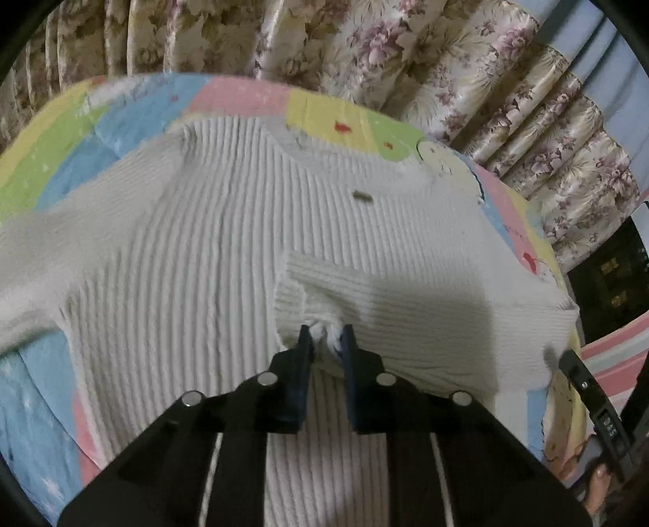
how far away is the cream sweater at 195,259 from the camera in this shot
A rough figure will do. 0.13 meters.
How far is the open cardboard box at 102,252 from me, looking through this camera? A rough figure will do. I can't see the open cardboard box here.
